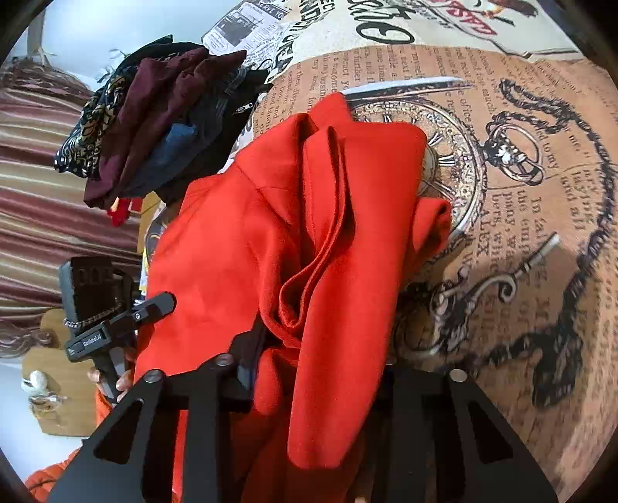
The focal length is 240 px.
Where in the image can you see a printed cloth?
[521,163]

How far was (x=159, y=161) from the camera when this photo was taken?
0.820ft

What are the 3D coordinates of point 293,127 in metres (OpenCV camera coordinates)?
(-0.004, -0.068, 0.113)

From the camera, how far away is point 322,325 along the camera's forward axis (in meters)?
0.077

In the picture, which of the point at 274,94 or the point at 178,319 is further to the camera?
the point at 274,94

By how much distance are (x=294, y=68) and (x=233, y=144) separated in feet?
0.435

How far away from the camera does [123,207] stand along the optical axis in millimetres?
951

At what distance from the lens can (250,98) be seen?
0.258 m

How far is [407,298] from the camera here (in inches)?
4.57

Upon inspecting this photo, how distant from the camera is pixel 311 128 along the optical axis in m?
0.120

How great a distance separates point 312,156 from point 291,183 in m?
0.017

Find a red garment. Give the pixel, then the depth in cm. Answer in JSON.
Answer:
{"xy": [309, 232], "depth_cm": 10.1}

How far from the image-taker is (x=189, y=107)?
209 millimetres

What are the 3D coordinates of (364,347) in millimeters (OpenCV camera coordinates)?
(21, 30, 71)

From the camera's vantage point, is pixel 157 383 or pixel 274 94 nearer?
pixel 157 383

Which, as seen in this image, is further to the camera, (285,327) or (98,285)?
(98,285)

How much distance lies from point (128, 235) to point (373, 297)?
1834 millimetres

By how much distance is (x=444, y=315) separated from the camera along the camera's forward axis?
0.102 meters

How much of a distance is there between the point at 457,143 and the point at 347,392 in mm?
157
